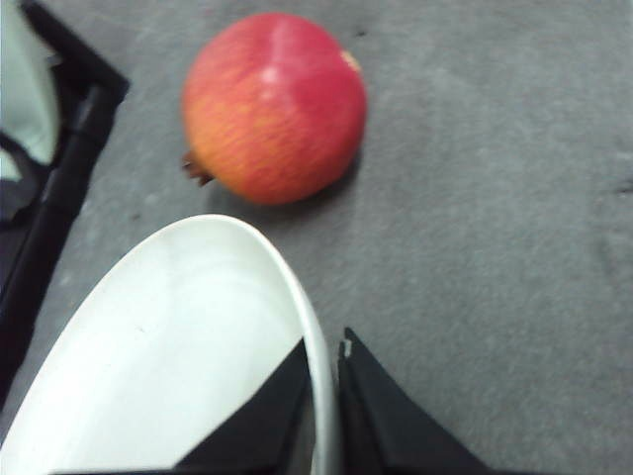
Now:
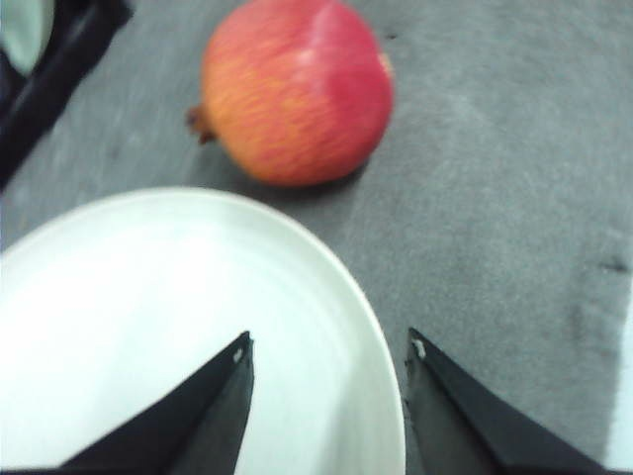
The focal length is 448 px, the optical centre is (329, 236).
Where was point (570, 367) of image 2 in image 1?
[609, 305]
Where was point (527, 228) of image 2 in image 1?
[532, 177]
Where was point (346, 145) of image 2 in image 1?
[327, 146]
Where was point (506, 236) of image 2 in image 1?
[513, 190]
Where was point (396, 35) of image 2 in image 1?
[364, 31]
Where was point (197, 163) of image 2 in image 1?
[207, 205]
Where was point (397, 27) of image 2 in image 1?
[364, 23]
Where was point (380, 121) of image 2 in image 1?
[354, 114]
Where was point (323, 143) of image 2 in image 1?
[304, 151]
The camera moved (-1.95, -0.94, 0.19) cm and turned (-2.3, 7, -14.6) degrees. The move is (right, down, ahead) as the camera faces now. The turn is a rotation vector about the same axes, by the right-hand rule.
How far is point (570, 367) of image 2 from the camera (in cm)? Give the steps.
Match in image 1: (609, 305)
Lens distortion: small
Without the rotation = (609, 305) rotated by (2.3, -7, 14.6) degrees = (515, 340)
Disparity in x = 515 - 570 = -55 px
Pixels from centre = 515 - 329 = 186 px
Depth = (focal length · move right - pixels from centre · move ahead) / disparity = (448 · (-1.95) - 186 · 0.19) / (-55) = (-873.6 - 35.34) / (-55) = -908.94 / (-55) = 16.5 cm
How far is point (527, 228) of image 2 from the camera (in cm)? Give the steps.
Match in image 1: (532, 177)
Lens distortion: small
Without the rotation = (532, 177) rotated by (2.3, -7, 14.6) degrees = (480, 206)
Disparity in x = 480 - 527 = -47 px
Pixels from centre = 480 - 329 = 151 px
Depth = (focal length · move right - pixels from centre · move ahead) / disparity = (448 · (-1.95) - 151 · 0.19) / (-47) = (-873.6 - 28.69) / (-47) = -902.29 / (-47) = 19.2 cm
